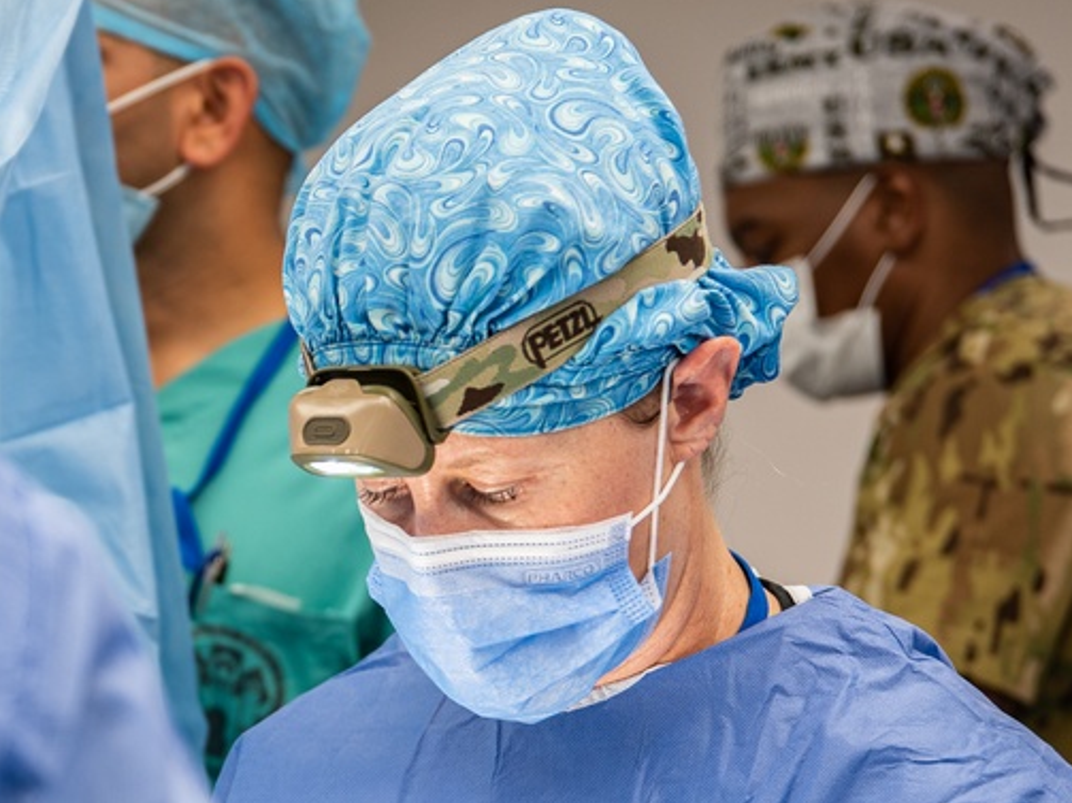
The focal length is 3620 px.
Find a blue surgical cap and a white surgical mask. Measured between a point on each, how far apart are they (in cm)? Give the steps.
Blue surgical cap: at (518, 226), depth ≈ 161.3 cm
White surgical mask: at (523, 603), depth ≈ 167.0 cm
Gap in the image plane ≈ 16.7 cm
Depth gap = 167.0 - 161.3 = 5.7 cm
Straight-line distance = sqrt(gap in the image plane^2 + depth gap^2) = sqrt(16.7^2 + 5.7^2) = 17.6 cm
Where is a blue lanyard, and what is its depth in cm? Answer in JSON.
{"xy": [216, 461], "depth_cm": 220.2}
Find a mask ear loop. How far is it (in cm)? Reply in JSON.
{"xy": [661, 469], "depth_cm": 168.9}
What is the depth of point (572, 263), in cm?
162.1
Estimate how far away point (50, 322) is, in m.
1.93
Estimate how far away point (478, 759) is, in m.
1.73
